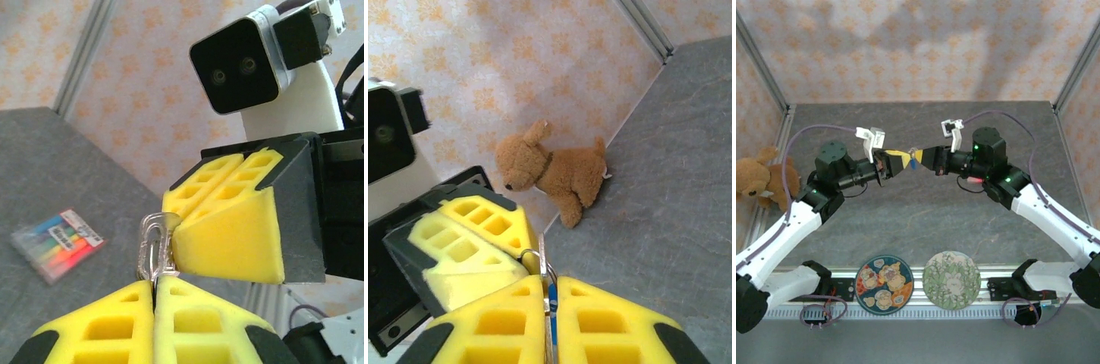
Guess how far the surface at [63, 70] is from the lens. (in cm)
78.1
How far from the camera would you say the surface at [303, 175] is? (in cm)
12.4
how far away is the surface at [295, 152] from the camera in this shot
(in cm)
12.5
